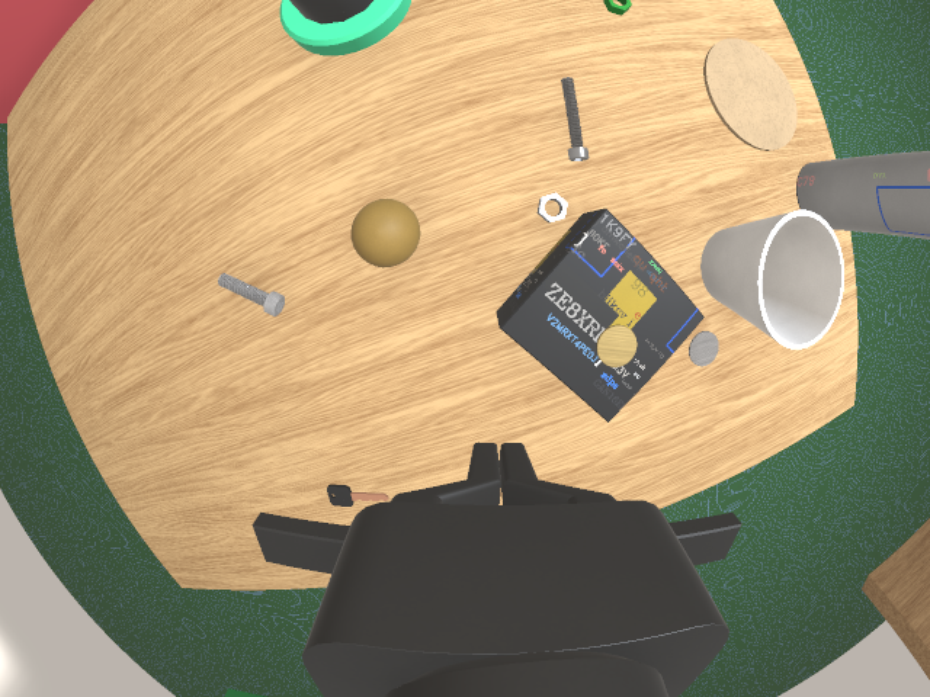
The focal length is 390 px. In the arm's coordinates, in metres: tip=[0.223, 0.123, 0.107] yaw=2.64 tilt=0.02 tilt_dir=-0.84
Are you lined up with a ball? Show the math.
Ball: pixel (385, 233)
Where the gripper would land: (489, 345)
Offset right in the picture ≈ -0.057 m
Offset up in the picture ≈ 0.070 m
Picture right, in the arm's axes = (cos(yaw), sin(yaw)) = (cos(2.64), sin(2.64)) = (-0.877, 0.481)
Picture up, in the arm's axes = (-sin(yaw), cos(yaw)) = (-0.481, -0.877)
Move = offset right * picture right + offset up * picture up = -0.057 * (-0.877, 0.481) + 0.070 * (-0.481, -0.877) = (0.016, -0.089) m
Goal = tip + move = (0.223, 0.123) + (0.016, -0.089) = (0.239, 0.034) m
Distance to move = sqrt(0.016^2 + (-0.089)^2) = 0.090 m
Lined up (within 0.02 m)? 0.090 >= 0.02, so no
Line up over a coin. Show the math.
Coin: pixel (616, 346)
Where the gripper would land: (489, 345)
Offset right in the picture ≈ 0.066 m
Offset up in the picture ≈ 0.015 m
Picture right, in the arm's axes = (cos(yaw), sin(yaw)) = (cos(2.64), sin(2.64)) = (-0.877, 0.481)
Picture up, in the arm's axes = (-sin(yaw), cos(yaw)) = (-0.481, -0.877)
Move = offset right * picture right + offset up * picture up = 0.066 * (-0.877, 0.481) + 0.015 * (-0.481, -0.877) = (-0.065, 0.019) m
Goal = tip + move = (0.223, 0.123) + (-0.065, 0.019) = (0.158, 0.142) m
Distance to move = sqrt((-0.065)^2 + 0.019^2) = 0.068 m
Lined up before the move (within 0.02 m)? 0.068 >= 0.02, so no
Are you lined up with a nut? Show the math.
Nut: pixel (561, 208)
Where the gripper would land: (489, 345)
Offset right in the picture ≈ 0.041 m
Offset up in the picture ≈ 0.088 m
Picture right, in the arm's axes = (cos(yaw), sin(yaw)) = (cos(2.64), sin(2.64)) = (-0.877, 0.481)
Picture up, in the arm's axes = (-sin(yaw), cos(yaw)) = (-0.481, -0.877)
Move = offset right * picture right + offset up * picture up = 0.041 * (-0.877, 0.481) + 0.088 * (-0.481, -0.877) = (-0.078, -0.057) m
Goal = tip + move = (0.223, 0.123) + (-0.078, -0.057) = (0.145, 0.066) m
Distance to move = sqrt((-0.078)^2 + (-0.057)^2) = 0.097 m
Lined up (within 0.02 m)? 0.097 >= 0.02, so no
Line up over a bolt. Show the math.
Bolt: pixel (573, 122)
Where the gripper would land: (489, 345)
Offset right in the picture ≈ 0.047 m
Offset up in the picture ≈ 0.142 m
Picture right, in the arm's axes = (cos(yaw), sin(yaw)) = (cos(2.64), sin(2.64)) = (-0.877, 0.481)
Picture up, in the arm's axes = (-sin(yaw), cos(yaw)) = (-0.481, -0.877)
Move = offset right * picture right + offset up * picture up = 0.047 * (-0.877, 0.481) + 0.142 * (-0.481, -0.877) = (-0.110, -0.102) m
Goal = tip + move = (0.223, 0.123) + (-0.110, -0.102) = (0.113, 0.021) m
Distance to move = sqrt((-0.110)^2 + (-0.102)^2) = 0.150 m
Lined up before the move (within 0.02 m)? 0.150 >= 0.02, so no
